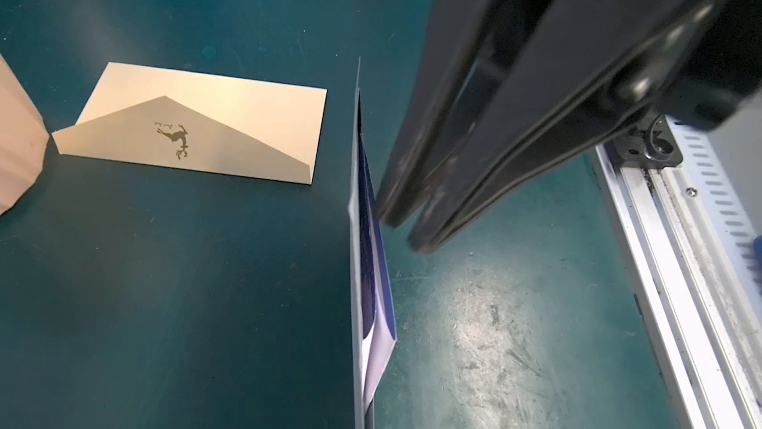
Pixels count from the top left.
Operator: How long is the cream envelope at (x=174, y=118) please? I need it in inches.
Robot: approximately 8.3 inches
Operator: From where this photo was taken, how far away is the cream envelope at (x=174, y=118)? I need it in inches.
Robot: approximately 10.1 inches
